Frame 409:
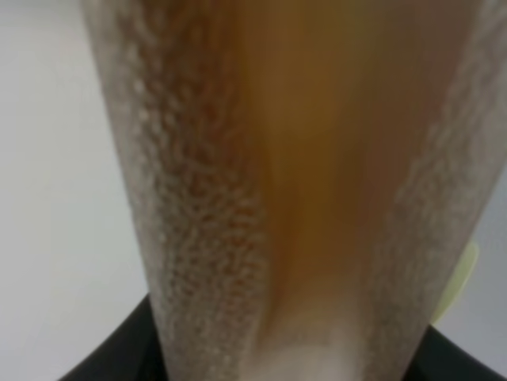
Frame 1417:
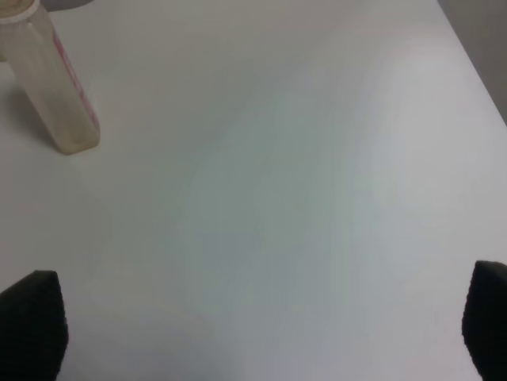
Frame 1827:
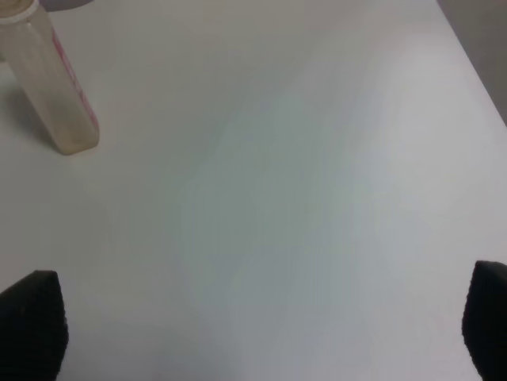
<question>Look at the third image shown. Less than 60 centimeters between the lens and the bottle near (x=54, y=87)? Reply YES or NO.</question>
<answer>YES</answer>
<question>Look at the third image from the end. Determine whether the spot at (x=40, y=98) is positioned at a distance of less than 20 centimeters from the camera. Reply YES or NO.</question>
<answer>YES</answer>
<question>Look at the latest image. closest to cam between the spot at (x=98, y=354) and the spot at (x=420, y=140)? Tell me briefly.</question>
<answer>The nearer one is the spot at (x=98, y=354).</answer>
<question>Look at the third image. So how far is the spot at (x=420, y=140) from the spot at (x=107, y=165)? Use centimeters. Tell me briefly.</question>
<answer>They're about 28.5 centimeters apart.</answer>
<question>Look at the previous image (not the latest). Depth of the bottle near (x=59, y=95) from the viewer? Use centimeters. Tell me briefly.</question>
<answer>Roughly 38.3 centimeters.</answer>
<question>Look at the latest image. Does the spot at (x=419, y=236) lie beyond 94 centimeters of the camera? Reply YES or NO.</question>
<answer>NO</answer>
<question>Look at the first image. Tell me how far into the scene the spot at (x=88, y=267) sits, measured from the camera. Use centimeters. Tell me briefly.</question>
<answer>I'd say 20.2 centimeters.</answer>
